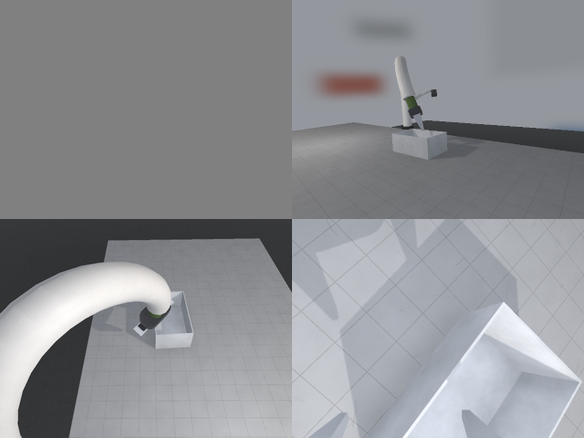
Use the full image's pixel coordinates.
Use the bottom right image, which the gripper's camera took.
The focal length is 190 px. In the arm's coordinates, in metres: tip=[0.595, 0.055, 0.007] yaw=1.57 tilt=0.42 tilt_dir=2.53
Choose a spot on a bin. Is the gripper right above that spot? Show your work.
Bin: at (484, 385)
Where the gripper would land: (393, 393)
Offset right in the picture ≈ 0.116 m
Offset up in the picture ≈ 0.001 m
Picture right, in the arm's axes = (cos(yaw), sin(yaw)) = (cos(1.57), sin(1.57)) = (0.001, 1.000)
Picture up, in the arm's axes = (-sin(yaw), cos(yaw)) = (-1.000, 0.001)
Move = offset right * picture right + offset up * picture up = 0.116 * (0.001, 1.000) + 0.001 * (-1.000, 0.001) = (-0.001, 0.116) m
New position = tip + move = (0.595, 0.055) + (-0.001, 0.116) = (0.594, 0.171) m
Length of the move = sqrt((-0.001)^2 + 0.116^2) = 0.116 m
Lined up (within 0.02 m)? 0.116 >= 0.02, so no
